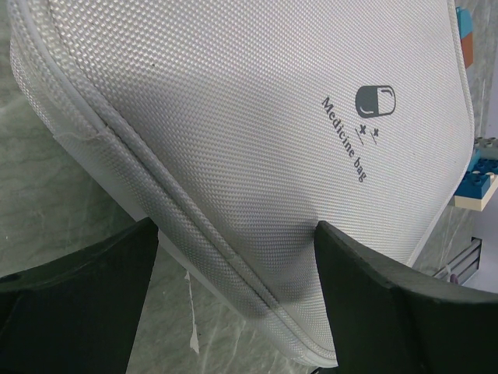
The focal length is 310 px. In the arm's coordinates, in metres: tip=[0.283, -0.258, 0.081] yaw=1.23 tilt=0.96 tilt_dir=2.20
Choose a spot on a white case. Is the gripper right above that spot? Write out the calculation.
White case: at (201, 108)
Going straight down, the gripper lands at: (235, 225)
Error right in the picture ≈ -0.028 m
Error up in the picture ≈ 0.052 m
Picture right, in the arm's axes = (cos(yaw), sin(yaw)) = (cos(1.23), sin(1.23)) = (0.334, 0.942)
Picture up, in the arm's axes = (-sin(yaw), cos(yaw)) = (-0.942, 0.334)
Move = error right · picture right + error up · picture up = -0.028 · (0.334, 0.942) + 0.052 · (-0.942, 0.334) = (-0.058, -0.009) m
New position = tip + move = (0.283, -0.258) + (-0.058, -0.009) = (0.225, -0.267) m
Distance to move = √((-0.058)² + (-0.009)²) = 0.059 m
Lined up (within 0.02 m)? 0.059 ≥ 0.02, so no
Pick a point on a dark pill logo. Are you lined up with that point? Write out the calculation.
Dark pill logo: at (376, 100)
Going straight down, the gripper lands at: (235, 225)
Error right in the picture ≈ 0.077 m
Error up in the picture ≈ 0.064 m
Picture right, in the arm's axes = (cos(yaw), sin(yaw)) = (cos(1.23), sin(1.23)) = (0.334, 0.942)
Picture up, in the arm's axes = (-sin(yaw), cos(yaw)) = (-0.942, 0.334)
Move = error right · picture right + error up · picture up = 0.077 · (0.334, 0.942) + 0.064 · (-0.942, 0.334) = (-0.035, 0.094) m
New position = tip + move = (0.283, -0.258) + (-0.035, 0.094) = (0.248, -0.164) m
Distance to move = √((-0.035)² + 0.094²) = 0.100 m
Lined up (within 0.02 m)? 0.100 ≥ 0.02, so no
